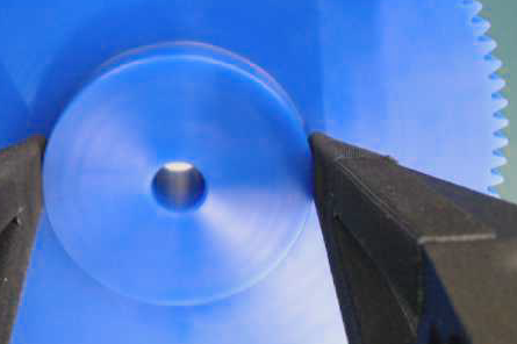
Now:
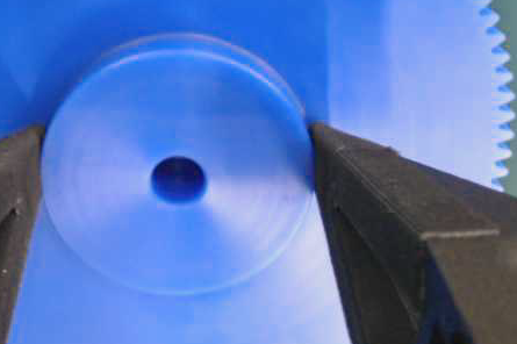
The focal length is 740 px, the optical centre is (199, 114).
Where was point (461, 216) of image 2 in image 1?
on the gripper
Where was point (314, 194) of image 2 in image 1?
moved
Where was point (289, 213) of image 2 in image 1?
moved
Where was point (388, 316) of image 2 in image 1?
on the gripper
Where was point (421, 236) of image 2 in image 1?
on the gripper
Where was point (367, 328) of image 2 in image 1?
on the gripper
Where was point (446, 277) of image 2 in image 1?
on the gripper
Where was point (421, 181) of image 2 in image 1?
on the gripper
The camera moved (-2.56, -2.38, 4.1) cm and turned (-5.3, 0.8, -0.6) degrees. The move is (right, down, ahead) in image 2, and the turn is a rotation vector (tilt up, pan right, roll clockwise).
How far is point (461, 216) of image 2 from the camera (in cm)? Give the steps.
Same point in image 1: it moves with the camera, so can't triangulate
Depth ≈ 10.3 cm
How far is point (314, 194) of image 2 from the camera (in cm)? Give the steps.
Same point in image 1: it moved, so can't triangulate
Depth ≈ 16.1 cm
